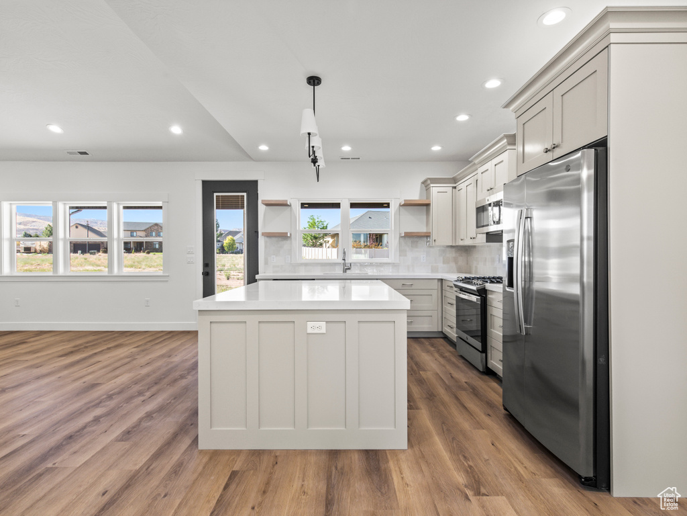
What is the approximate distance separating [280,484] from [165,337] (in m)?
3.85

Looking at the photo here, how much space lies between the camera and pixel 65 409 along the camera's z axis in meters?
2.61

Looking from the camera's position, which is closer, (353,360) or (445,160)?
(353,360)

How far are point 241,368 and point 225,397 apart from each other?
203mm

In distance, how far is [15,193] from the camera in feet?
17.3

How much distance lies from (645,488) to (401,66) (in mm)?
2890

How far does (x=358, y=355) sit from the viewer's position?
206 cm

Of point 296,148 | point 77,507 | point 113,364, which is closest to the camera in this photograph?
point 77,507

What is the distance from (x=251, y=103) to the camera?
3.16 m

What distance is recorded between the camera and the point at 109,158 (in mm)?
5195

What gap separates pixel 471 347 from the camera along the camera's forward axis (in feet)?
11.8

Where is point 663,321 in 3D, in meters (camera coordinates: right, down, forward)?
(1.50, 0.30, 1.60)

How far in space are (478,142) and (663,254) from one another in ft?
10.4

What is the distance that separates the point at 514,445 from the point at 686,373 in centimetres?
97

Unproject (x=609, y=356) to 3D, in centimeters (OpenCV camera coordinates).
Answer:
(127, 47, 163)

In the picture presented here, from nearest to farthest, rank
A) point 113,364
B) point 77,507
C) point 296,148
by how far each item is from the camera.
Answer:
point 77,507 < point 113,364 < point 296,148

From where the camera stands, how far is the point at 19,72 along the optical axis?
9.98 feet

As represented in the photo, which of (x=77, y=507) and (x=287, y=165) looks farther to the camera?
(x=287, y=165)

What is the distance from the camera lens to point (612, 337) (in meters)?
1.62

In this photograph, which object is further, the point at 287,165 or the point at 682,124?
the point at 287,165

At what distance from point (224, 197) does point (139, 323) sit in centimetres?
235

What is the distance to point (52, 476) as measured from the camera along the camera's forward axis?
5.93 ft

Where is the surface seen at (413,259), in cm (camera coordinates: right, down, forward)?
(109, 3, 531)
